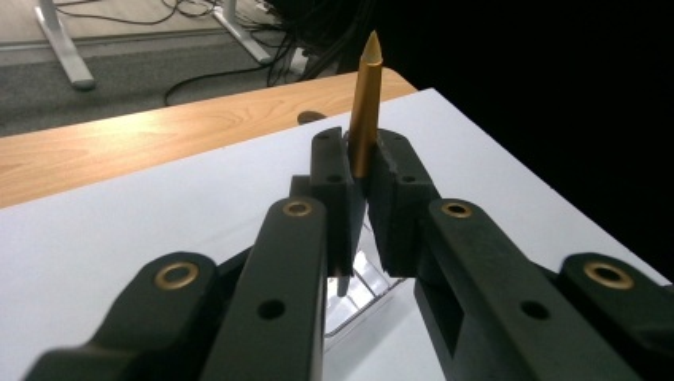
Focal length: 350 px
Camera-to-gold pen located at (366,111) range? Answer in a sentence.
The gold pen located at (366,111) lies at roughly 10.0 cm from the camera.

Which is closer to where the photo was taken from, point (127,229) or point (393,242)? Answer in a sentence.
Of point (127,229) and point (393,242), the camera is closer to point (393,242).

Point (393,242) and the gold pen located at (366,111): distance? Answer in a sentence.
Between point (393,242) and the gold pen located at (366,111), the distance is 3.8 cm.

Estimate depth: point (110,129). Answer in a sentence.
Point (110,129) appears at a camera distance of 35.6 cm.

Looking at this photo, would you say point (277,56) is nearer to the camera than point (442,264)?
No.

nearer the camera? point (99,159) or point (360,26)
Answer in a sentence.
Of point (99,159) and point (360,26), nearest the camera position is point (99,159).

